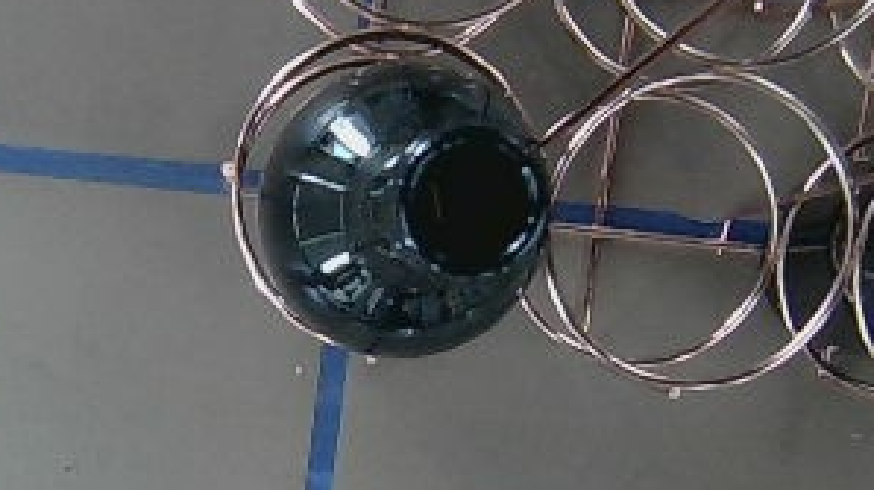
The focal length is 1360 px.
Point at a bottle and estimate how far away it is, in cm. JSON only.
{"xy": [406, 192], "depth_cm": 23.3}
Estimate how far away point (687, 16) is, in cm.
47.7
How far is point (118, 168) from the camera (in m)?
0.48
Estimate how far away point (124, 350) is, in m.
0.49
